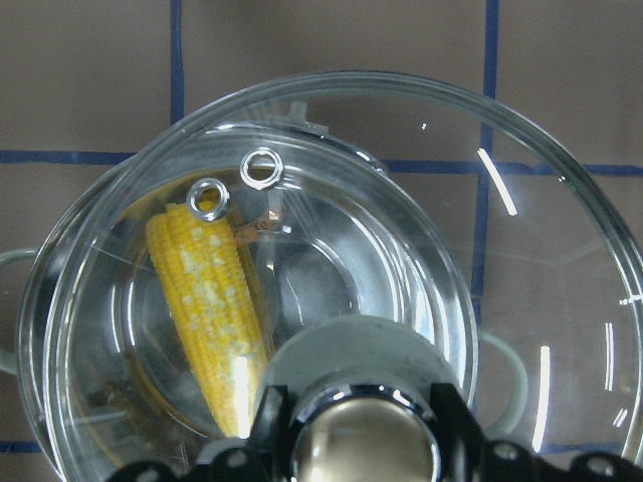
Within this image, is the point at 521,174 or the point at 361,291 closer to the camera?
the point at 361,291

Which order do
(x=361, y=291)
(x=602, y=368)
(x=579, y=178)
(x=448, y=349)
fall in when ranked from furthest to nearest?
(x=602, y=368) → (x=361, y=291) → (x=448, y=349) → (x=579, y=178)

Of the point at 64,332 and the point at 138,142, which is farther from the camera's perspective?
the point at 138,142

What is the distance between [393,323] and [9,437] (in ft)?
1.302

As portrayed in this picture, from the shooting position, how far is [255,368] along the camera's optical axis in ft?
0.937

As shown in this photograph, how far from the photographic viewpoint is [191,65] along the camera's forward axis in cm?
35.7

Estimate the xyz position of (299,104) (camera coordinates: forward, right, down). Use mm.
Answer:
(199, -12, -57)

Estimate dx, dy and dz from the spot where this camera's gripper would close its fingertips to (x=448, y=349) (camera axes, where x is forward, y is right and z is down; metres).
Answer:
(0.094, 0.055, 0.001)

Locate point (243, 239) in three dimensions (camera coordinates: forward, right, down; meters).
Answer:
(0.291, -0.053, 0.001)

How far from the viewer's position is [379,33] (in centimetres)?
35.7

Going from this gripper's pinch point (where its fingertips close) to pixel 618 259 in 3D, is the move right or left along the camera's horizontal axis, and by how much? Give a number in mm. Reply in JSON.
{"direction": "right", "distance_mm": 105}

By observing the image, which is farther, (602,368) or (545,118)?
(602,368)

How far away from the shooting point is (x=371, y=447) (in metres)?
0.124

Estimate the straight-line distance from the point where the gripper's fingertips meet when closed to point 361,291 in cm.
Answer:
15.0

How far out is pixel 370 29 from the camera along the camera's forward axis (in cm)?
35.7

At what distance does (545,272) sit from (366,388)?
1.009 ft

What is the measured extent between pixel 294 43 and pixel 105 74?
0.147 meters

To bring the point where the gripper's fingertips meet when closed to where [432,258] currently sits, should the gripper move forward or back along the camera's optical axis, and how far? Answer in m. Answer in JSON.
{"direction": "forward", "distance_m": 0.086}

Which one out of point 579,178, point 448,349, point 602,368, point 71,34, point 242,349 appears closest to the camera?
point 579,178

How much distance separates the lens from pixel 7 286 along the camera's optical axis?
37.3cm

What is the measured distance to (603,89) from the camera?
0.367 metres

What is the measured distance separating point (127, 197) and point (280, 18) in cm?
22.3

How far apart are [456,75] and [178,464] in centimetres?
32.7

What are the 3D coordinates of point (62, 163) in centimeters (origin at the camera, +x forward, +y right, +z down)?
(36.3, -20.8, -5.9)

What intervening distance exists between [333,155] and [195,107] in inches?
7.03

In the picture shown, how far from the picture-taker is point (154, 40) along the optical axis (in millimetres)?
354

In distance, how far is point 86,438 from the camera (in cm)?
19.6
